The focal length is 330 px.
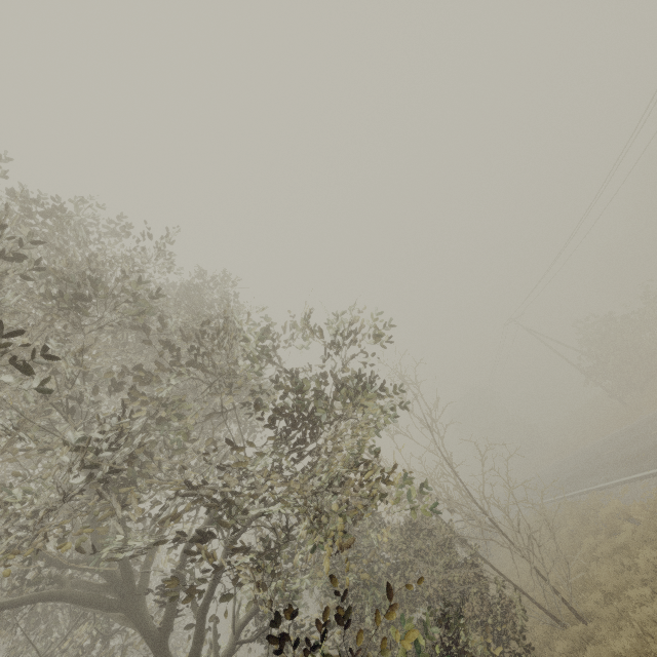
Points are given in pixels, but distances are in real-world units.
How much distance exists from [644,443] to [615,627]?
1263 cm

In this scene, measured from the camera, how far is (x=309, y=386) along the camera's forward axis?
16.0 feet

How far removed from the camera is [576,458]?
2695 cm

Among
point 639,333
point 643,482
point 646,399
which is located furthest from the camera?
point 639,333

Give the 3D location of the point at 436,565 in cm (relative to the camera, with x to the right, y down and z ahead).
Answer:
(339, 741, 1028)

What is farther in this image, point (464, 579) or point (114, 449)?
point (464, 579)

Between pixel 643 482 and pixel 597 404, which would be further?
pixel 597 404

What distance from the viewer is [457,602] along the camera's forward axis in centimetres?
952

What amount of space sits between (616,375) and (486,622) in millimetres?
29280

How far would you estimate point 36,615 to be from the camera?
7.57m

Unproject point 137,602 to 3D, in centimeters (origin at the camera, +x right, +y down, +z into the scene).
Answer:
(-349, 498, 598)

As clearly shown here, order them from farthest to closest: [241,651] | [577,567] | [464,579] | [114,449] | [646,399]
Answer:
1. [646,399]
2. [241,651]
3. [577,567]
4. [464,579]
5. [114,449]

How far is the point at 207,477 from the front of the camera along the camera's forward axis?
5.49 metres

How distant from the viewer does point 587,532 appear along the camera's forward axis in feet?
42.8

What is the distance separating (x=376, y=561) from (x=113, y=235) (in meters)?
12.3

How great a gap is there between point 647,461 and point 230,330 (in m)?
19.1

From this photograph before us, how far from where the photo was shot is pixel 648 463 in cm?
1454

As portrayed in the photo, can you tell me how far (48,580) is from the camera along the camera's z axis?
584 centimetres

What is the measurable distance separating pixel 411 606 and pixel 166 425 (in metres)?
9.04

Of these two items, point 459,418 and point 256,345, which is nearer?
point 256,345

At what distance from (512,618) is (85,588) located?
37.4 ft

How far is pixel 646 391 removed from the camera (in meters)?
25.8
